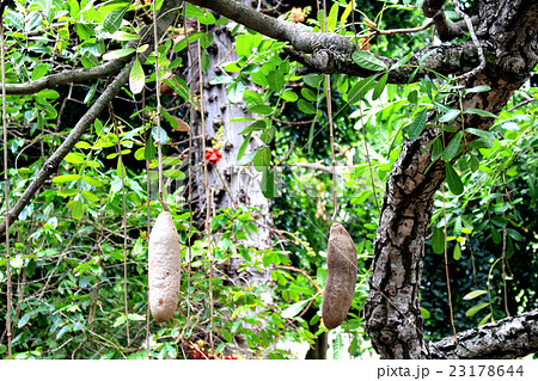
**Not the length, the width: how wide is the brown elongated fruit seen at (164, 268)? Roughly is fine. Reply in plain English.**
0.1 meters or so.

**Need the brown elongated fruit seen at (164, 268)'s length. Roughly is fine. Reply in plain English.**
0.3 meters, roughly.

**Can the hand, opened 0.1 meters, get around the thick branch seen at (68, 78)? True or false?**
True

**Which lies at the greater depth: the brown elongated fruit seen at (164, 268) or the thick branch seen at (68, 78)? Reply in plain English.**
It would be the thick branch.

**depth of the green leaf seen at (136, 78)
Roughly is fine. Reply in plain English.**
Close to 3.2 meters.

**I'm wondering whether the green leaf seen at (136, 78) is less wide than 0.036 meters. True or false?**
False

